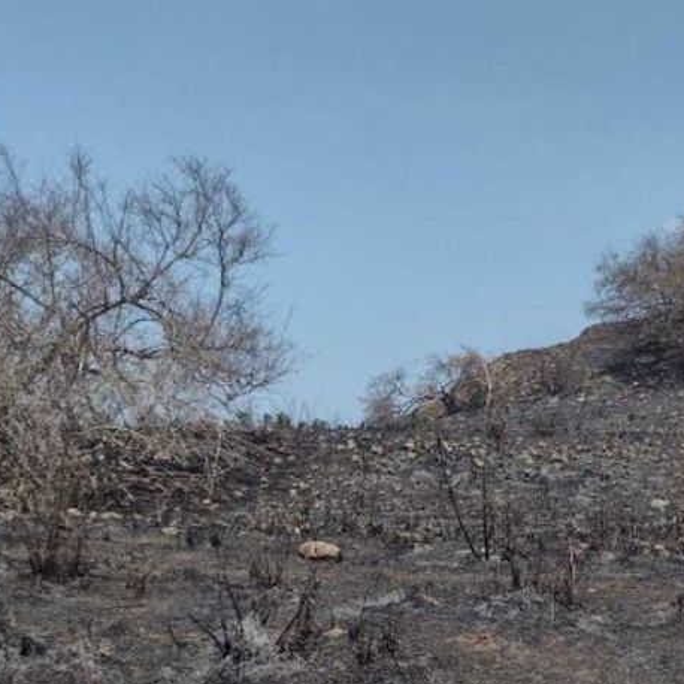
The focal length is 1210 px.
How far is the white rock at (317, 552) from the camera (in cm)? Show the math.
Endpoints: (297, 550), (342, 550)
Real size ~ 28.4 cm
Size in pixels = 342 - 297 = 45 px
Distance from the camera = focal length * real size / size in pixels = 1210 * 28.4 / 45 = 763.6 cm
